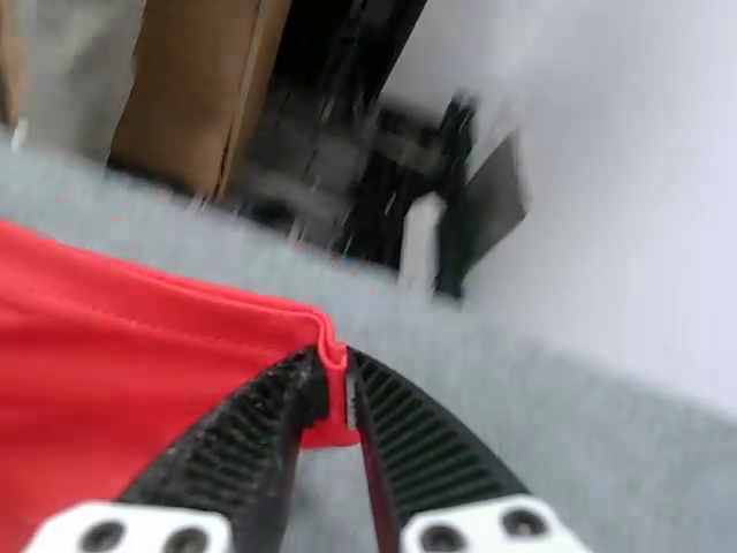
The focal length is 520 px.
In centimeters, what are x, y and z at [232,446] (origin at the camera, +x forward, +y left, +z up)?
(9.3, 2.3, -3.2)

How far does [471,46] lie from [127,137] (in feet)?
2.614

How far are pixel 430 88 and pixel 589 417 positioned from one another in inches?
44.85

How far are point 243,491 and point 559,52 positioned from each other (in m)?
1.132

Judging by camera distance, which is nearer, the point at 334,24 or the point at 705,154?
the point at 705,154

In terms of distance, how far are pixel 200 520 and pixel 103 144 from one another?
0.990 m

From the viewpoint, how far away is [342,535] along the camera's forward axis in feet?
0.849

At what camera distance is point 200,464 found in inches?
3.50

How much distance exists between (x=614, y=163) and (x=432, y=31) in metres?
0.640

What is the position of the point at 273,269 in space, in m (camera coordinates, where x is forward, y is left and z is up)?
(0.325, 0.055, 0.000)

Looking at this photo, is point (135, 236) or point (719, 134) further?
point (719, 134)

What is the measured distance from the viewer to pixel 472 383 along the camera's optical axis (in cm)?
32.5

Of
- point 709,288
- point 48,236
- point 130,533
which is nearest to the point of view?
point 130,533

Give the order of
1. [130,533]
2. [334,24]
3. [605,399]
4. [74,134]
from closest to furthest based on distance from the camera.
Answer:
[130,533]
[605,399]
[74,134]
[334,24]

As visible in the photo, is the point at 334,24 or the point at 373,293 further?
the point at 334,24

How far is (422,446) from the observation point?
9.3 cm

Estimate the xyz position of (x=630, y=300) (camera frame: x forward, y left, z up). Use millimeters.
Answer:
(655, -335, -38)

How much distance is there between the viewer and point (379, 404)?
0.104 meters

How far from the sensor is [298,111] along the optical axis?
1.406 metres

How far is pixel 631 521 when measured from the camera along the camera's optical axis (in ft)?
1.016

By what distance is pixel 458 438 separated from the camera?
9.3 centimetres

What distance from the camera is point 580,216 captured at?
2.627 feet

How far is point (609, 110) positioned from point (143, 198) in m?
0.751
